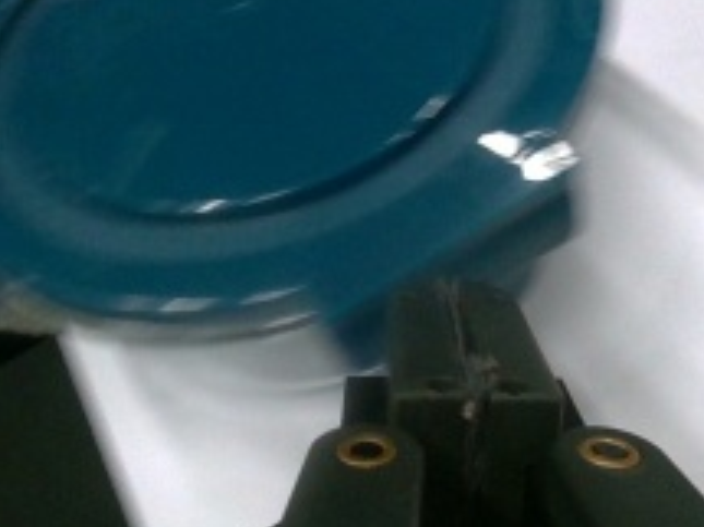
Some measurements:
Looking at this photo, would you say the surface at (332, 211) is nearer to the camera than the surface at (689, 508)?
no
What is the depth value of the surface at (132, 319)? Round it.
4 in
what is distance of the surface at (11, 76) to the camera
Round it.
6 in
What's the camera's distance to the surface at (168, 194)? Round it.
4 in
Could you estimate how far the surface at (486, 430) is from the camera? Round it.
3 in
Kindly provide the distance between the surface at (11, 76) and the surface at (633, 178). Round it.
6 in
